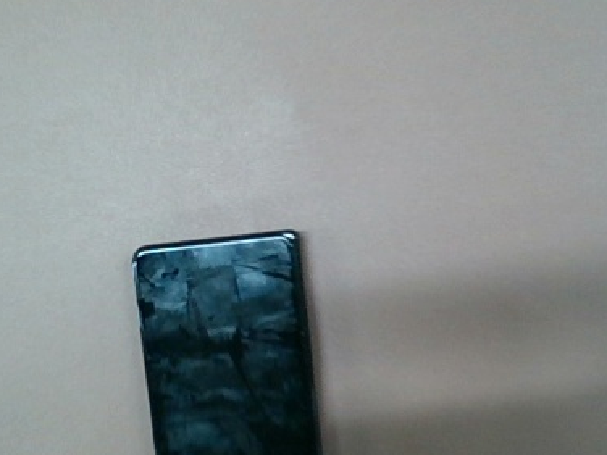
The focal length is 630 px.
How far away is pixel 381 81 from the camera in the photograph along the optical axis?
268mm

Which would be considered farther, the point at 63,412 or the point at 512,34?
the point at 63,412

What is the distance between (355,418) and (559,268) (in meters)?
0.109

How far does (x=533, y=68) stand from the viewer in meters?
0.261

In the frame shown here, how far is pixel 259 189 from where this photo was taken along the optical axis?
275mm

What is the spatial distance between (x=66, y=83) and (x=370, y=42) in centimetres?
13.5

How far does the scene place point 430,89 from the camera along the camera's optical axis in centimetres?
26.6

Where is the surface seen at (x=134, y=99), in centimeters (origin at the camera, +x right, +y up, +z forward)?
(-7.4, 5.6, 28.0)

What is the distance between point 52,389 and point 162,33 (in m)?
0.168

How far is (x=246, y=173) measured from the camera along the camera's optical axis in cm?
27.5

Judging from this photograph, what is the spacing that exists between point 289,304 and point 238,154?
6.9 cm

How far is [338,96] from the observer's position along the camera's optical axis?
27.0 centimetres

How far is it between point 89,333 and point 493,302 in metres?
0.180

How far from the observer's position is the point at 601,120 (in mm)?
258

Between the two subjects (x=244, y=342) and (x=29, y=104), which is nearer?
(x=244, y=342)

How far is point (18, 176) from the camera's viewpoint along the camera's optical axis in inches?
11.30

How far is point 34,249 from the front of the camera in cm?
28.7

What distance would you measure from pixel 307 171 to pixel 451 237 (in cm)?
6.8

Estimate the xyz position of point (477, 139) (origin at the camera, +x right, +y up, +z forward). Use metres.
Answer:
(0.074, 0.037, 0.263)

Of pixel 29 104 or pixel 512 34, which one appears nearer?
pixel 512 34

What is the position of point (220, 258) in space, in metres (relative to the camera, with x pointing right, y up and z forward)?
(-0.035, -0.014, 0.267)
